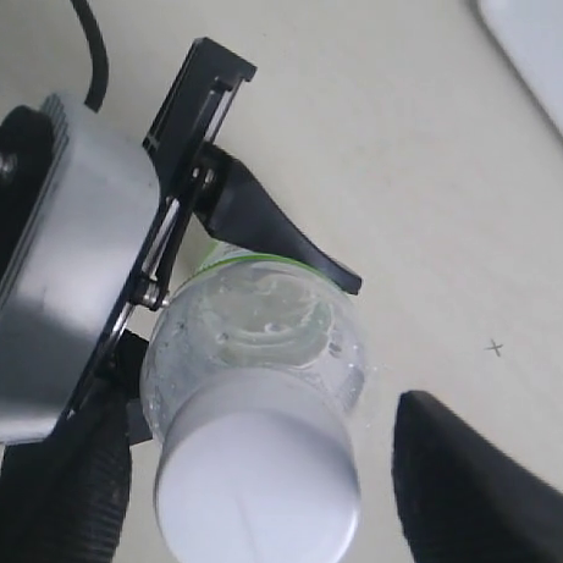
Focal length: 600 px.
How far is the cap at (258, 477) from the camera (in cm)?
11.0
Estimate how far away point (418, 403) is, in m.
0.109
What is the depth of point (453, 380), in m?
0.330
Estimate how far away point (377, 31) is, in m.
0.338
